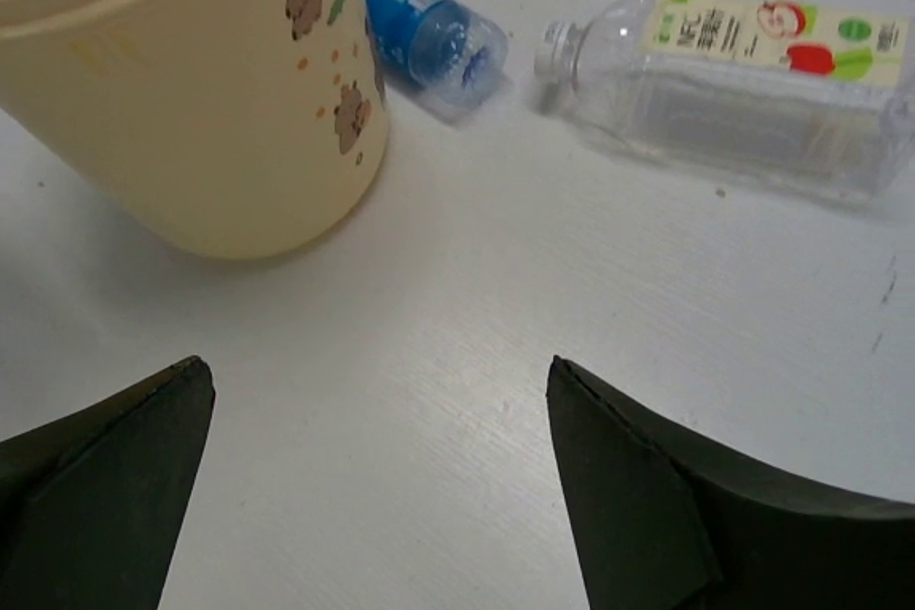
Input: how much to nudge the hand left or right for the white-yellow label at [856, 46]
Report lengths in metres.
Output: right: 0.257
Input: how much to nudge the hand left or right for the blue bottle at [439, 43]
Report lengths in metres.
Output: right: 0.028
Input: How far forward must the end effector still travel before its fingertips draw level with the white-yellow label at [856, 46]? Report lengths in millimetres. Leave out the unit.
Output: 249
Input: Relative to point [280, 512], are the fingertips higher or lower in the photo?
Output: higher
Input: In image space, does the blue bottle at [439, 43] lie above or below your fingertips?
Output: above
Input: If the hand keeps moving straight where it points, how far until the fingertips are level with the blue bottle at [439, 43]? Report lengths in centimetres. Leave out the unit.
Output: 34.2
